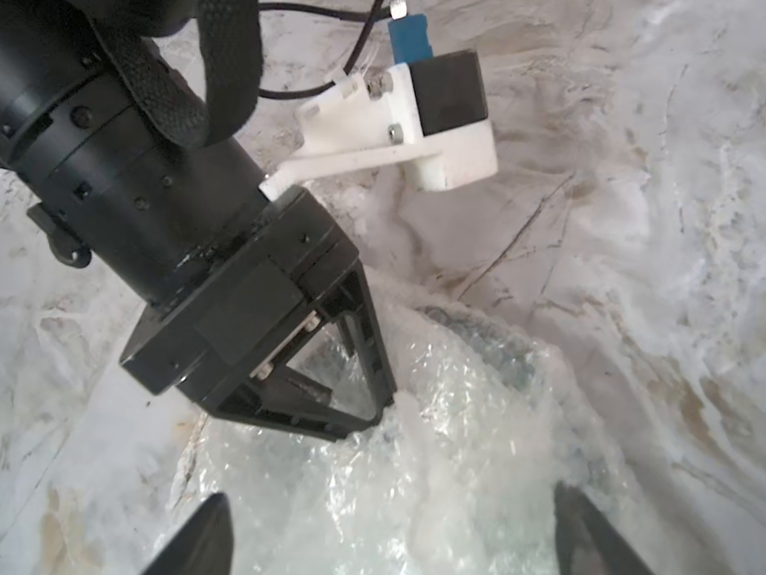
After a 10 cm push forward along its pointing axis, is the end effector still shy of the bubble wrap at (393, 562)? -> No
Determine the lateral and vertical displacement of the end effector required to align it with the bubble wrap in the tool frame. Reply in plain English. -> Shift it 0.2 cm to the left and 7.9 cm down.
